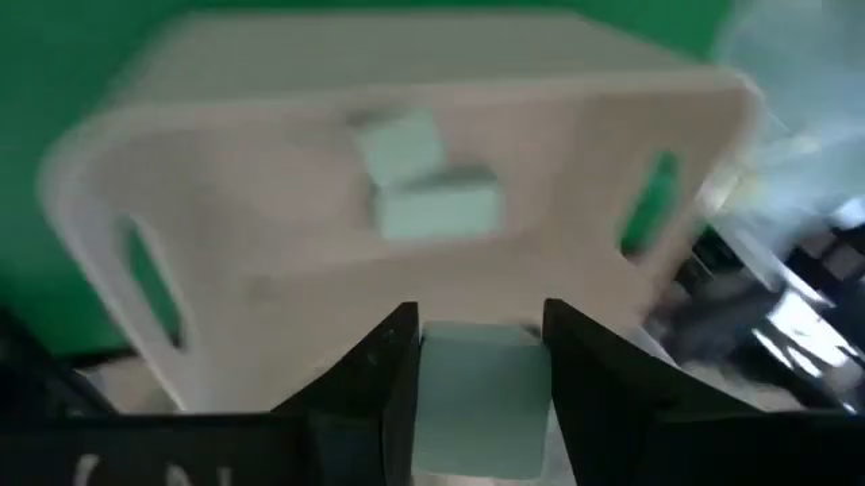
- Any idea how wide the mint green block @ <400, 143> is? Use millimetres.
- 32 mm
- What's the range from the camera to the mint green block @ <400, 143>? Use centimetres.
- 17.1 cm
